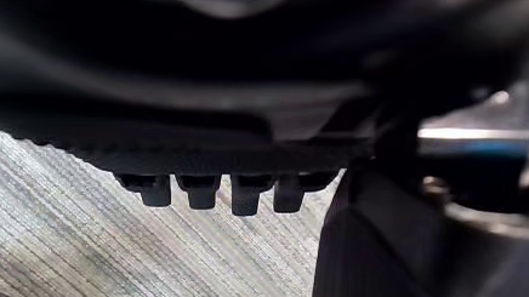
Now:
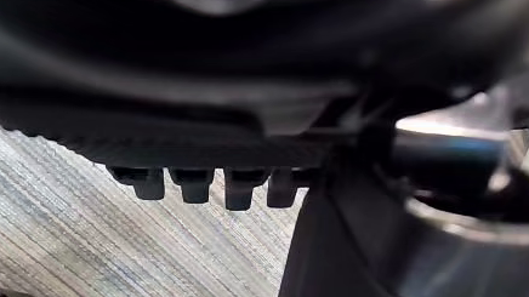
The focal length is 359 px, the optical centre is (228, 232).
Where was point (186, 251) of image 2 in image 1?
[206, 265]
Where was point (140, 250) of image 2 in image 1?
[160, 263]
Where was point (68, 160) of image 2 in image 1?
[91, 173]
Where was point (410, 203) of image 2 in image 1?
moved
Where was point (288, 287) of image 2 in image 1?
on the gripper
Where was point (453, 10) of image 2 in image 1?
on the gripper
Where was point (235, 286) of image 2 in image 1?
out of view
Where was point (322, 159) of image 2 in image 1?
on the gripper
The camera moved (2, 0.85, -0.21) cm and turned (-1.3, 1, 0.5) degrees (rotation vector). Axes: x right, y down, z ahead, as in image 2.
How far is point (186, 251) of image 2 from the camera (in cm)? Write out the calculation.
Match in image 1: (206, 265)
Lens distortion: small
Corrected for the turn = (206, 265) rotated by (1.3, -1, -0.5) degrees = (200, 257)
Parallax in x = 200 - 186 = 14 px
Pixels from centre = 200 - 228 = -28 px
Depth = (focal length * move right - pixels from centre * move ahead) / parallax = (359 * 2 - (-28) * (-0.21)) / 14 = (718 - 5.88) / 14 = 712.12 / 14 = 50.9 cm
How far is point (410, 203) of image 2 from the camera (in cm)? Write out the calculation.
Match in image 1: it moved, so can't triangulate
Depth: about 4.5 cm
